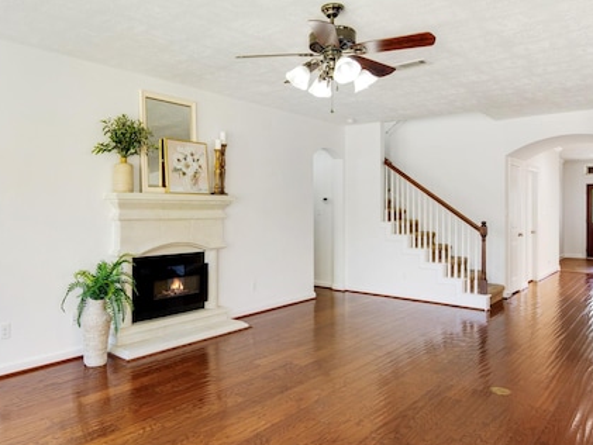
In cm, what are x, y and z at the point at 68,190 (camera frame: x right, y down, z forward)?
(-201, -28, 383)

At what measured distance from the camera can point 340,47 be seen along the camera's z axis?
286 centimetres

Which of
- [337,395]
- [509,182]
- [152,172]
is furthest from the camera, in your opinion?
[509,182]

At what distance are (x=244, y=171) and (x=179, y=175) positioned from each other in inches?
43.9

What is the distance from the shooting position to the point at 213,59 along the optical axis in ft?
13.1

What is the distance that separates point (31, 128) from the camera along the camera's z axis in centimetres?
359

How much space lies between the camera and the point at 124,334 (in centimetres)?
418

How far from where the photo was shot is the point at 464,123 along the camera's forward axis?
745 cm

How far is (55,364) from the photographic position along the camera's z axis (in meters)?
3.76

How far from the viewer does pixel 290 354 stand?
4.29 metres

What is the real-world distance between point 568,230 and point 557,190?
10.1 ft

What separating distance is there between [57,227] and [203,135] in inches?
76.4

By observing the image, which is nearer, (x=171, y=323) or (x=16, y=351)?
(x=16, y=351)

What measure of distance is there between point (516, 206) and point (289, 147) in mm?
3917

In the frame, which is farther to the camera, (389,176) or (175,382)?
(389,176)

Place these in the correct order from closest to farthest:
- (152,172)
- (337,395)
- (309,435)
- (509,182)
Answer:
(309,435), (337,395), (152,172), (509,182)

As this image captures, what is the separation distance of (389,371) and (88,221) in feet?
9.67

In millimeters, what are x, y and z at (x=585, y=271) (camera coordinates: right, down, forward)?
(6065, 1031, 10376)

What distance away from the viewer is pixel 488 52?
13.2 feet

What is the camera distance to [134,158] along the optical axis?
4.36 meters

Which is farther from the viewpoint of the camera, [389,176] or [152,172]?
[389,176]

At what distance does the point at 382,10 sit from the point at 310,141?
12.1ft

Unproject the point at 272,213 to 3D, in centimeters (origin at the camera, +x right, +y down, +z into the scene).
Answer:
(-33, -12, 606)
